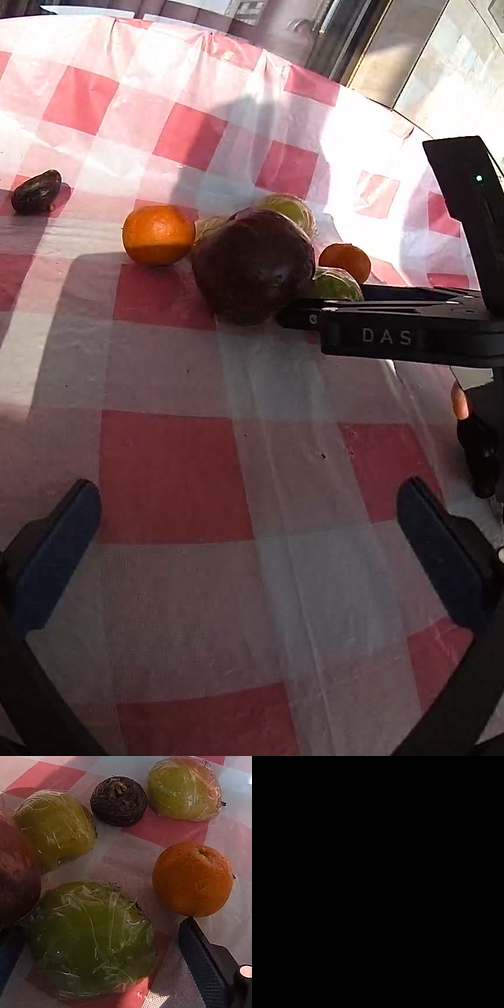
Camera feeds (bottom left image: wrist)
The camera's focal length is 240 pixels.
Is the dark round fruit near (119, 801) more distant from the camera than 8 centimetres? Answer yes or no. Yes.
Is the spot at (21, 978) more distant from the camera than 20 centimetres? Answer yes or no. No.
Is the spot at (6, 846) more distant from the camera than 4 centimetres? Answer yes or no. Yes.
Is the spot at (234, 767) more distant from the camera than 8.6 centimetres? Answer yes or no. Yes.
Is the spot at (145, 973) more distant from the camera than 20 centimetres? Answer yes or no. No.
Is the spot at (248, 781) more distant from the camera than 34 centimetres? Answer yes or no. No.
